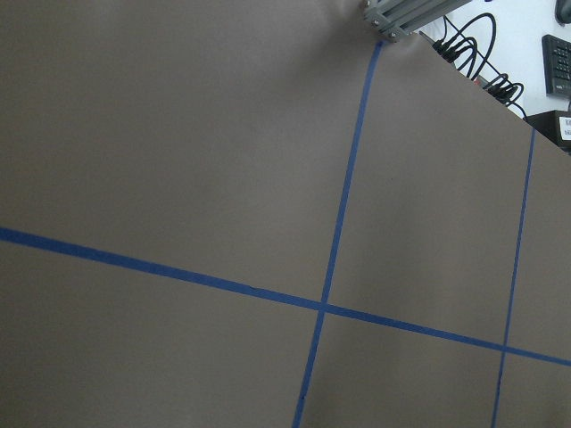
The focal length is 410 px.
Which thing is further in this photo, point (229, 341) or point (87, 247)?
point (229, 341)

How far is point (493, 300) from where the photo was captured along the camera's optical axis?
2.216 ft

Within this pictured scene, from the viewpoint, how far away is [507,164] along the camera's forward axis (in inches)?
27.89

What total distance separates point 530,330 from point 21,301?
772mm

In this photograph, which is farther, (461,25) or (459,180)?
(461,25)

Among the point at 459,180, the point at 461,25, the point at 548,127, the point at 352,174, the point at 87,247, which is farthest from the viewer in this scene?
the point at 548,127

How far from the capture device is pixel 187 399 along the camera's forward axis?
399mm

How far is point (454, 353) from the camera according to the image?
616 millimetres

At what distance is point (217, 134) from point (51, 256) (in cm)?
18.9

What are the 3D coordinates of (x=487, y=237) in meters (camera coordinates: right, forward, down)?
(0.327, 0.670, 0.035)

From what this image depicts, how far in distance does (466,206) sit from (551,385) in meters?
0.417

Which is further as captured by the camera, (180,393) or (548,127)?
(548,127)

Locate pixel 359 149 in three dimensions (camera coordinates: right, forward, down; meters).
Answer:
(0.095, 0.528, -0.085)

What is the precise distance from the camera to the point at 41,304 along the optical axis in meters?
0.336

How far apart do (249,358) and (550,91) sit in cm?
99.6

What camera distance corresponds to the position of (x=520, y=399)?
0.710 m

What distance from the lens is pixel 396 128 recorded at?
56.5 cm

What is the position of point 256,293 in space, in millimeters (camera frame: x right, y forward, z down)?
(-31, 442, 83)

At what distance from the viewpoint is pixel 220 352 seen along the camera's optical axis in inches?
16.45

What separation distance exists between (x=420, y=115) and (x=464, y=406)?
441mm

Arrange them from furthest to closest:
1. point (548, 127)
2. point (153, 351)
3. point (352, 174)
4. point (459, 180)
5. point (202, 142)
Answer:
point (548, 127) > point (459, 180) > point (352, 174) > point (202, 142) > point (153, 351)

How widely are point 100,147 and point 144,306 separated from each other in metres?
0.148

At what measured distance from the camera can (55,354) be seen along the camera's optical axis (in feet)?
1.117
